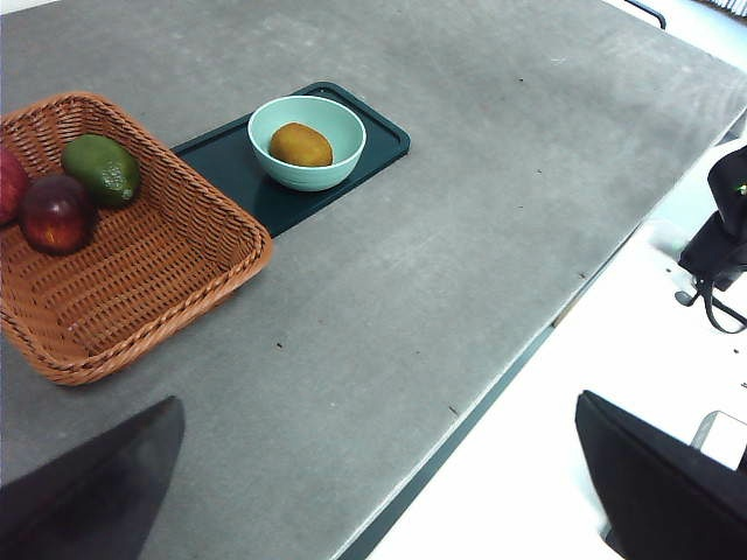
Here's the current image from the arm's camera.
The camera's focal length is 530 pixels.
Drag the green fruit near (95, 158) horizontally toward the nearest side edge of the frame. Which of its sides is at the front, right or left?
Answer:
left
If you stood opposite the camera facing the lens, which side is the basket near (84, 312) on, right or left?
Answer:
right
